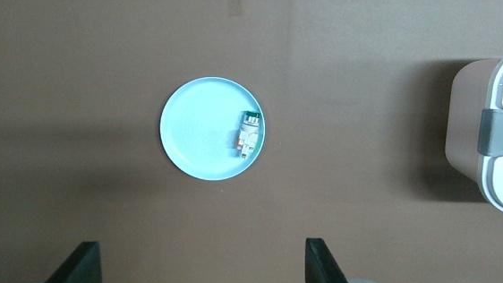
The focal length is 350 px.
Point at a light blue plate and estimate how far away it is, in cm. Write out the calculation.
Location: (202, 131)
Opposite edges: (159, 128), (265, 128)
Size in pixels = 265 - 159 = 106 px
Real size: about 18.8 cm
Distance = focal length * real size / size in pixels = 350 * 18.8 / 106 = 62.1 cm
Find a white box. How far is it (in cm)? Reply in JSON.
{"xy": [482, 131], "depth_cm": 47.2}
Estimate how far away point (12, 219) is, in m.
0.668
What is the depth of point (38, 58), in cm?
62.0
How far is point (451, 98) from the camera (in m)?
0.594
